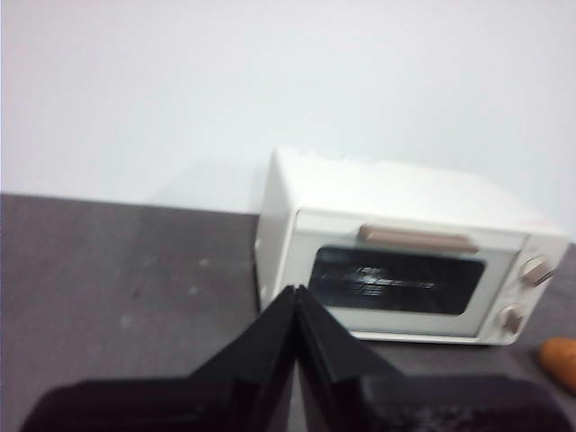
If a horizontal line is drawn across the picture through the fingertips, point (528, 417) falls below it.
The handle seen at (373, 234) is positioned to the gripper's right.
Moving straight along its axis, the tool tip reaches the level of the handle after 0.300 m.
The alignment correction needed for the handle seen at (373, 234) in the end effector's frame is 0.083 m to the right and 0.101 m down.
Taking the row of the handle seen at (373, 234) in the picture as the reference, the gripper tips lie below it.
